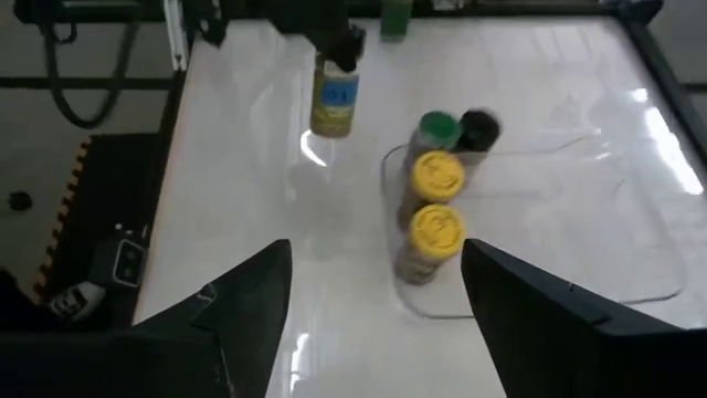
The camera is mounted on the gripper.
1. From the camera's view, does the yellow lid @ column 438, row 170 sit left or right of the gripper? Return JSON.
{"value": "right"}
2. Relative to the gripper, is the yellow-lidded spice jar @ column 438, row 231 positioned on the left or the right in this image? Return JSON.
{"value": "right"}
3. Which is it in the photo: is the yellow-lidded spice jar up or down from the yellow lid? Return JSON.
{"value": "down"}
